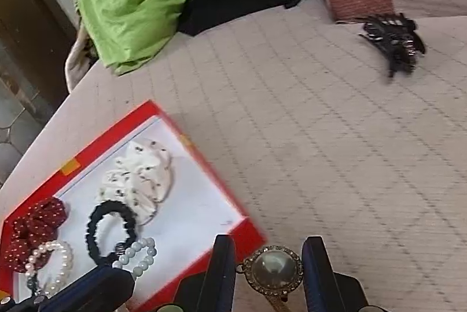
camera depth of the round pearl brooch located at (271, 269) (inches):
5
dist the tray located at (250, 232) to the round pearl brooch located at (271, 269) (inches):
5
